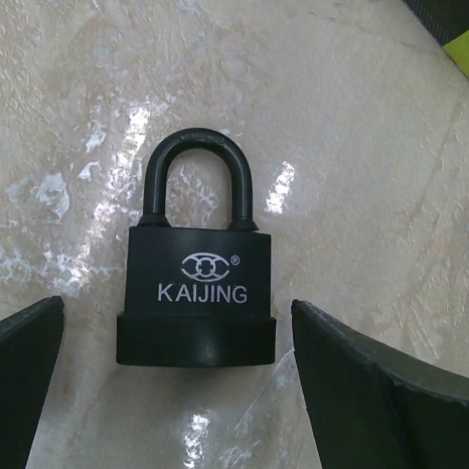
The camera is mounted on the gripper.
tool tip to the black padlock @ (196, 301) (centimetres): 1.7
